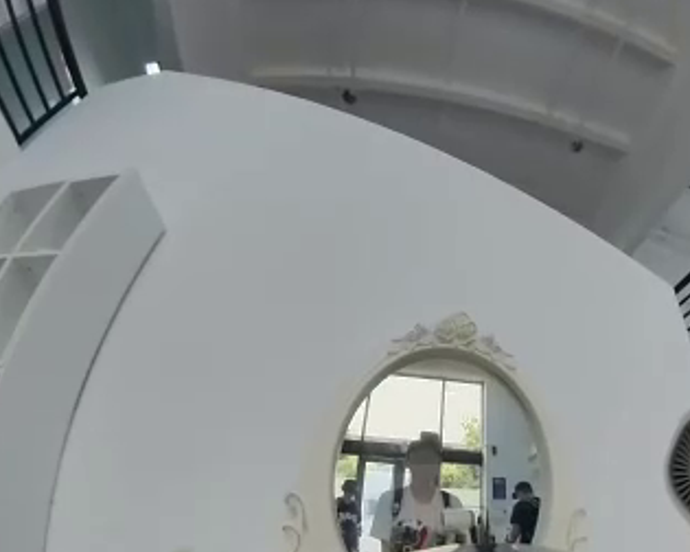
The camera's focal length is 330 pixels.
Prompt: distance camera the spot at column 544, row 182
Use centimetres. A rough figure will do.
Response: 430 centimetres

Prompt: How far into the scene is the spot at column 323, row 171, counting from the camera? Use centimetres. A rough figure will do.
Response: 134 centimetres

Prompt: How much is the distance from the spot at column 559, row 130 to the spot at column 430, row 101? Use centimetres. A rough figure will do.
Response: 177 centimetres

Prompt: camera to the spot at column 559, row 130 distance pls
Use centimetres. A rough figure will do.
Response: 392 centimetres

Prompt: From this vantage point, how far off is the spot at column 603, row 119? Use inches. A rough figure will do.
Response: 142 inches

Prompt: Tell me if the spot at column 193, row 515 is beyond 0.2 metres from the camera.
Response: Yes

